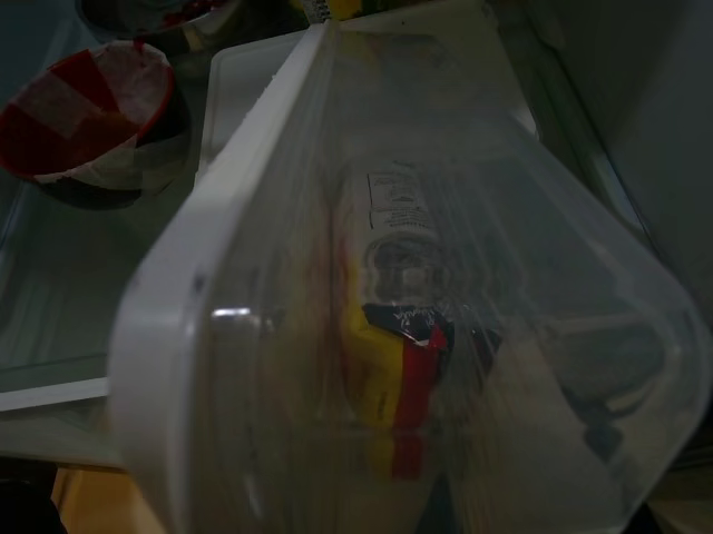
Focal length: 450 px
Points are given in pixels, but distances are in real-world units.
Based on this photo, what's the distance between the spot at (158, 66) and the spot at (103, 194)? Spell it out.
Ten centimetres
Based on this photo, what's the distance between the spot at (172, 76) and the spot at (149, 441)? Spell it out.
Thirty-two centimetres
Based on this photo, what's the distance between the spot at (159, 175) and the spot at (168, 434)? Spell it out.
Thirty-two centimetres
Give me the depth of the spot at (168, 434). Spell it out.
Four centimetres
Does the gap between the lens and the spot at (158, 66) exceed 70 centimetres? (yes/no)
No
Quick one: depth of the spot at (238, 389)? Spell it out.
Four centimetres
Which is the closer of the two, the spot at (149, 441) or the spot at (159, 175)?
The spot at (149, 441)
Estimate depth: the spot at (103, 194). Spell it out.
Thirty-one centimetres
